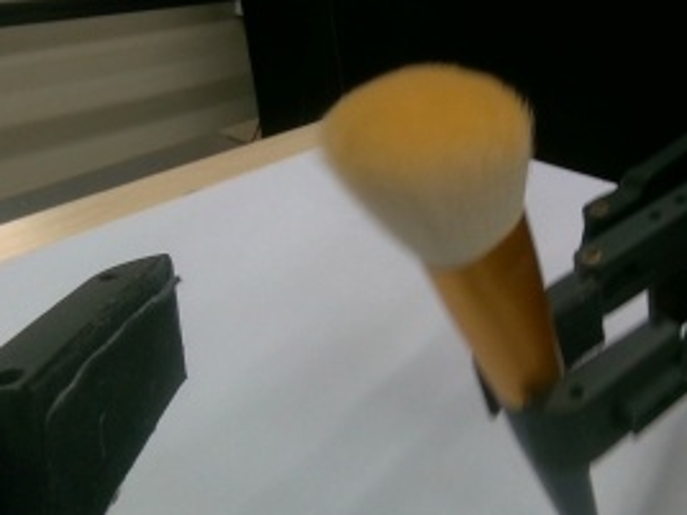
Relative to the camera, the brush at <480, 267> sits at a depth of 0.10 m.
The nearer to the camera, of the surface at <647, 172> and the surface at <24, 11>, is the surface at <647, 172>.
From where the picture was taken, the surface at <278, 375> is about 0.30 m away.
Of the surface at <208, 239> and the surface at <680, 470>, nearest the camera position is the surface at <680, 470>.
